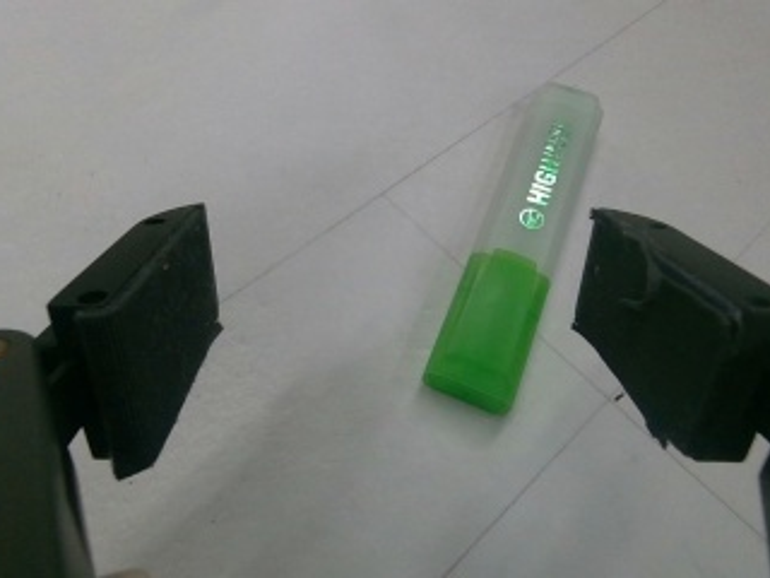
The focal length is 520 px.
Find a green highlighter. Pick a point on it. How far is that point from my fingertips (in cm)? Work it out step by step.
Where the fingertips would meet: at (386, 266), depth: about 10.8 cm
Green highlighter: at (489, 328), depth: about 13.8 cm
Forward = object depth - fingertip depth = 13.8 - 10.8 = 3.0 cm
Right of the fingertips: about 2.9 cm
Down from the fingertips: about 1.5 cm
Straight-line distance = sqrt(forward^2 + right^2 + down^2) = sqrt(3.0^2 + 2.9^2 + 1.5^2) = 4.4 cm
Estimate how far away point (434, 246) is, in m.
0.16
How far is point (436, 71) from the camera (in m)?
0.20
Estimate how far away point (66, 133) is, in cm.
18.6
